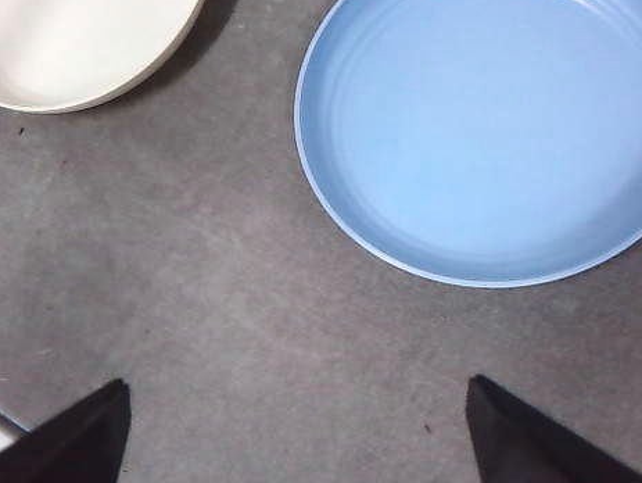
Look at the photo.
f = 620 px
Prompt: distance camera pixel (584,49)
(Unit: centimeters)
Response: 34.1

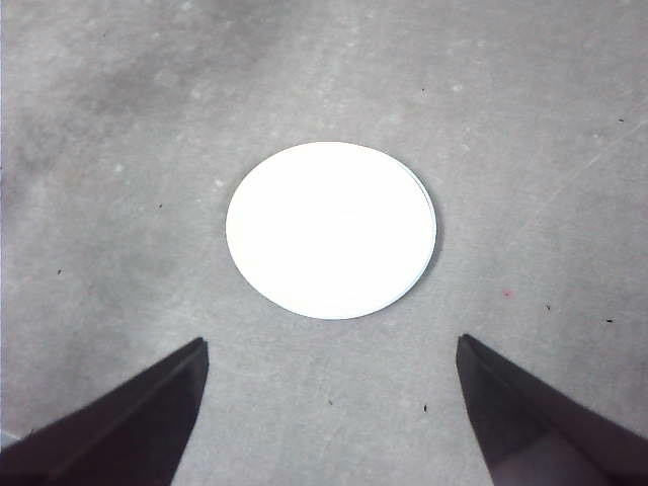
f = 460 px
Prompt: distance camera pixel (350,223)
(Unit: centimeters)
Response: 48.4

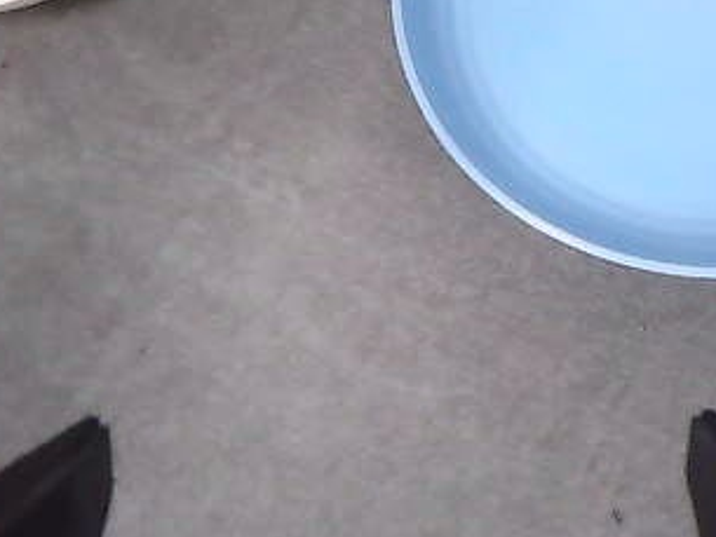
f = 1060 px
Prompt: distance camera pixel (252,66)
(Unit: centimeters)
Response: 37.4

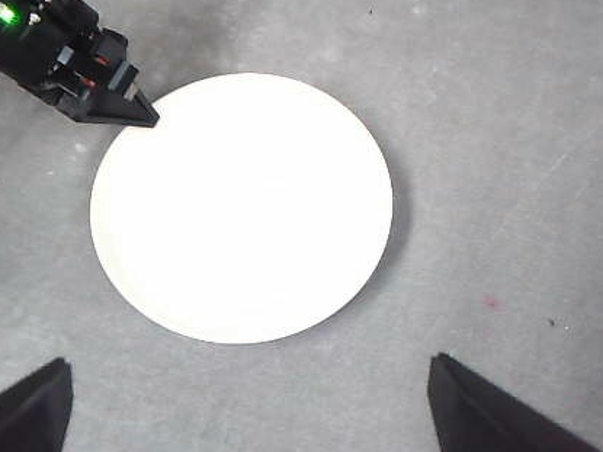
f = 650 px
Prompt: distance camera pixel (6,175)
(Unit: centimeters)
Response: 49.7

